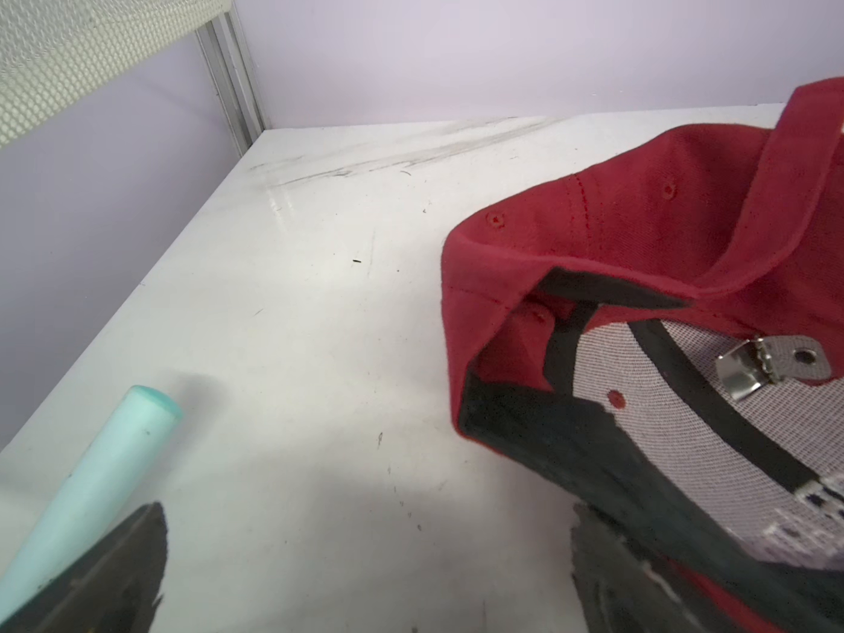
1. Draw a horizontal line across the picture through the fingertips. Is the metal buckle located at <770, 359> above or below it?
Above.
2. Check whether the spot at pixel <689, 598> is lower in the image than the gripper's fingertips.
Yes.
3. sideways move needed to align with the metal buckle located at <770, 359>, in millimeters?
156 mm right.
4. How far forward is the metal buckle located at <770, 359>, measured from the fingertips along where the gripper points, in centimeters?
7.0 cm.
